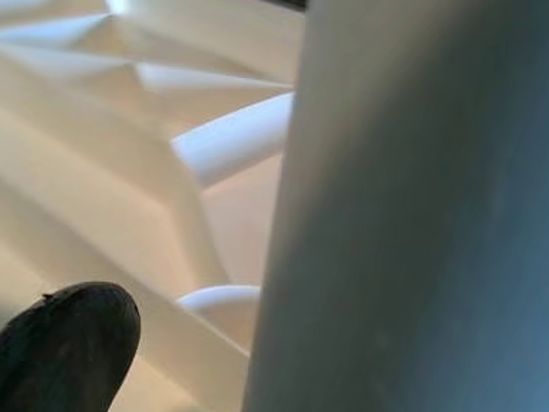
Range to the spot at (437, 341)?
45 millimetres.

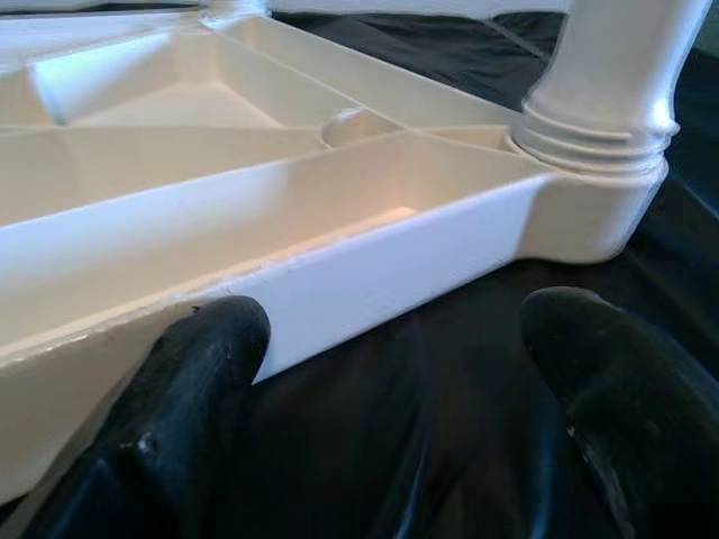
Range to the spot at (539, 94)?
165 millimetres.

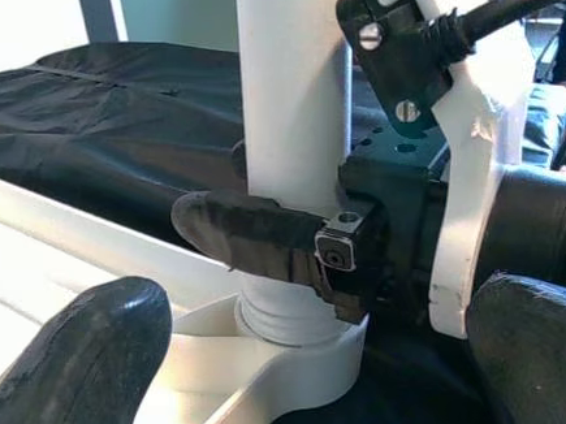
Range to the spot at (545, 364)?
77 millimetres.

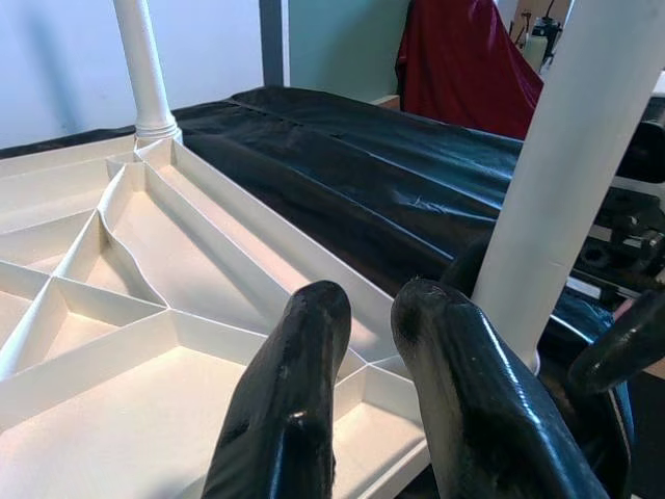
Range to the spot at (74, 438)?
186 millimetres.

